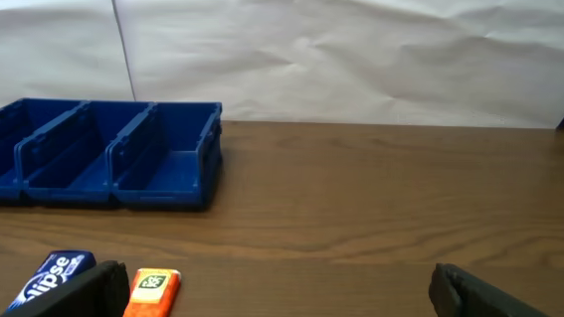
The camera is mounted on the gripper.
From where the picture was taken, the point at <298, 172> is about 46.4 cm away.
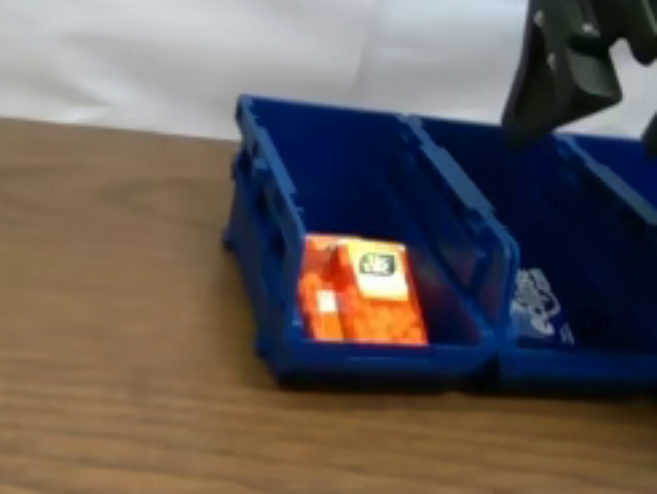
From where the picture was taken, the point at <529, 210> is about 53.7 cm away.
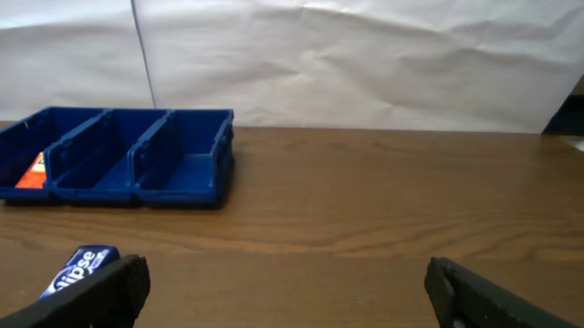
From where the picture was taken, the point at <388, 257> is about 32.2 cm away.
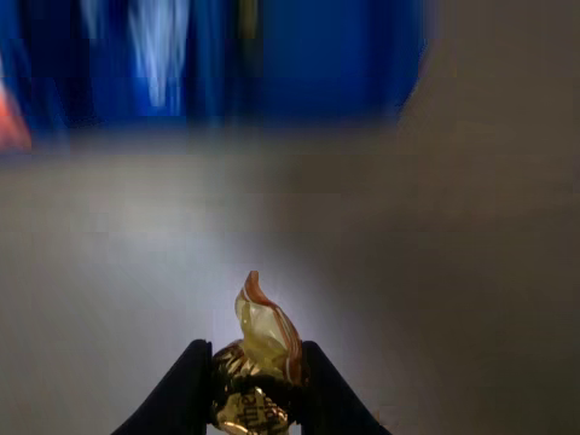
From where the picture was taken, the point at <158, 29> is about 23.7 cm away.
